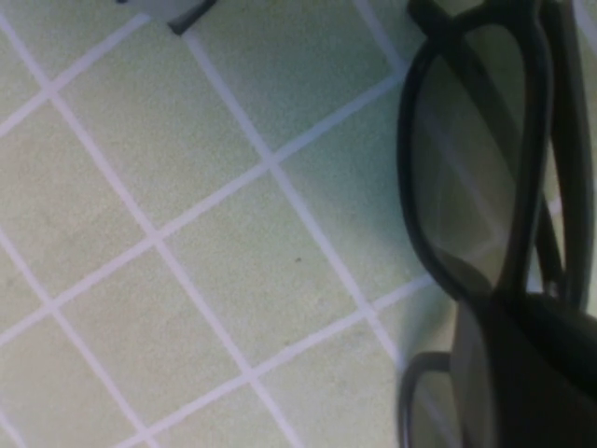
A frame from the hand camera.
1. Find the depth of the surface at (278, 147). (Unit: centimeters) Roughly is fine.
15cm
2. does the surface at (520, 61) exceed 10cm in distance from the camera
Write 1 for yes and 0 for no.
1
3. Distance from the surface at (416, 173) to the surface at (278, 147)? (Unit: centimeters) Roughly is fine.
4cm
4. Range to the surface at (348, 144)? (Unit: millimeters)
151mm
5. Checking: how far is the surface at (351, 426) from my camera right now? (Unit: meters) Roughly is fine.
0.17m
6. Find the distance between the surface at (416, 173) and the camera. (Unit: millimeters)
150mm
